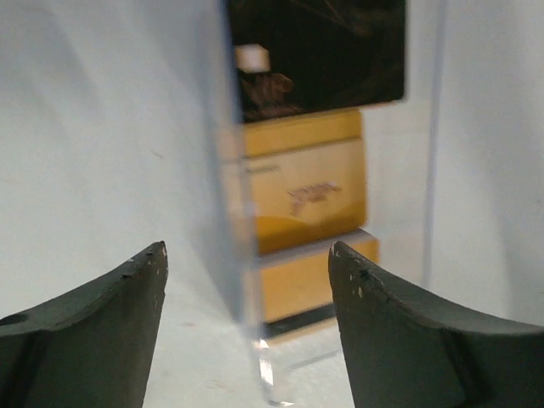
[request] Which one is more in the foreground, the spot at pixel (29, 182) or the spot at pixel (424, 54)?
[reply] The spot at pixel (29, 182).
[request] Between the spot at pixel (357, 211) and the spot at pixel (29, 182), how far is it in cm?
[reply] 18.2 centimeters.
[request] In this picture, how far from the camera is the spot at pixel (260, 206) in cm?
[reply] 20.6 centimeters.
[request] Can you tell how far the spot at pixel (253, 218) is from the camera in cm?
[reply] 20.7 centimeters.
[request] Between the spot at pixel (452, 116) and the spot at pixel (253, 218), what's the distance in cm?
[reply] 14.9 centimeters.
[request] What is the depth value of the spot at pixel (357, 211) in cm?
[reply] 23.0 centimeters.
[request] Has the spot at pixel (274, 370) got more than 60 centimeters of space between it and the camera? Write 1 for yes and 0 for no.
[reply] 0
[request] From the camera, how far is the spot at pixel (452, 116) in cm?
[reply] 24.5 centimeters.
